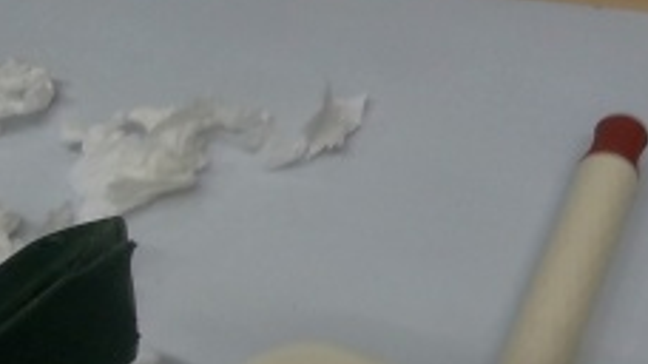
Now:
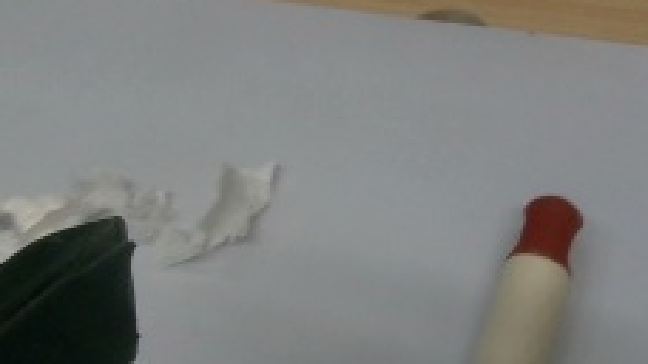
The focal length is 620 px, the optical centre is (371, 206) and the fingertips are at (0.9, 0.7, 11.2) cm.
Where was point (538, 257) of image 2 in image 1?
[611, 155]
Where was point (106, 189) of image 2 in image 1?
[218, 107]
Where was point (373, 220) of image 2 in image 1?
[455, 139]
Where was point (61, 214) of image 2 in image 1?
[183, 116]
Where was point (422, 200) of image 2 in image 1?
[499, 124]
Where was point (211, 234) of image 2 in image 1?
[311, 143]
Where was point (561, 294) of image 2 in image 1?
[631, 186]
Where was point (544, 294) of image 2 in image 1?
[615, 183]
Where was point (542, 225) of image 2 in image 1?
[613, 135]
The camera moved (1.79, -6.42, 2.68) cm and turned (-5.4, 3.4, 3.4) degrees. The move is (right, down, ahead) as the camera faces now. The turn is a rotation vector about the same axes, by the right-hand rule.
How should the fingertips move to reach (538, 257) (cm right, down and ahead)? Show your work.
In image 1: (611, 155)
Lens distortion: small
Without the rotation = (611, 155) rotated by (5.4, -3.4, -3.4) degrees = (567, 84)
Parallax in y = 84 - 257 = -173 px
Pixels from centre = 84 - 206 = -122 px
Depth = (focal length * move down - pixels from centre * move ahead) / parallax = (620 * (-6.42) - (-122) * 2.68) / (-173) = (-3980.4 - (-326.96)) / (-173) = -3653.44 / (-173) = 21.1 cm
Right of the camera = (x - centre x) * depth / focal length = (538 - 371) * 21.1 / 620 = 5.7 cm
Down from the camera = (y - centre y) * depth / focal length = (257 - 206) * 21.1 / 620 = 1.7 cm
Offset = (right, down, depth) - fingertips = (5.7, 1.7, 21.1) - (0.9, 0.7, 11.2) = (4.8, 1.0, 9.9) cm
If I closed now, would that point be between the fingertips? no
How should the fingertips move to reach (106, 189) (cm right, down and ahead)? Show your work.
In image 1: (218, 107)
Lens distortion: small
Without the rotation = (218, 107) rotated by (5.4, -3.4, -3.4) degrees = (167, 55)
Parallax in y = 55 - 189 = -134 px
Pixels from centre = 55 - 206 = -151 px
Depth = (focal length * move down - pixels from centre * move ahead) / parallax = (620 * (-6.42) - (-151) * 2.68) / (-134) = (-3980.4 - (-404.68)) / (-134) = -3575.72 / (-134) = 26.7 cm
Right of the camera = (x - centre x) * depth / focal length = (106 - 371) * 26.7 / 620 = -11.4 cm
Down from the camera = (y - centre y) * depth / focal length = (189 - 206) * 26.7 / 620 = -0.7 cm
Offset = (right, down, depth) - fingertips = (-11.4, -0.7, 26.7) - (0.9, 0.7, 11.2) = (-12.3, -1.4, 15.5) cm
If I closed now, would that point be between the fingertips? no
